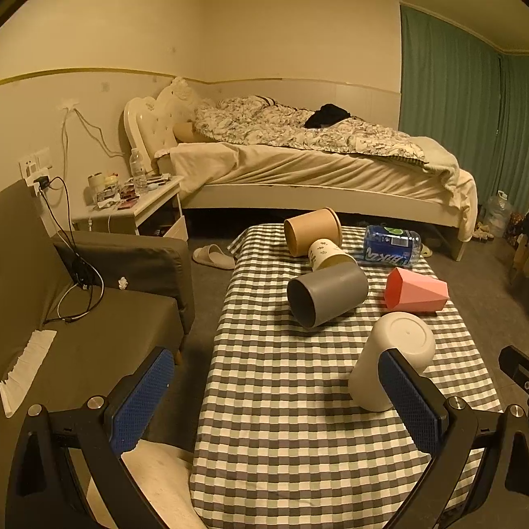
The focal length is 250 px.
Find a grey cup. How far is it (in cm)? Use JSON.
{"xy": [321, 294], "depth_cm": 30.8}
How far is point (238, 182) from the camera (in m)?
1.26
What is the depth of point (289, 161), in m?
1.19
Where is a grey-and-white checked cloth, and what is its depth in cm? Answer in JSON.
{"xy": [287, 452], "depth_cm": 20.7}
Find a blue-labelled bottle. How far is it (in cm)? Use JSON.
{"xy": [391, 247], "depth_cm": 43.2}
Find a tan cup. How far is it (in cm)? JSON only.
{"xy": [305, 228], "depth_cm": 43.7}
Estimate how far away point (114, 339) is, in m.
0.55
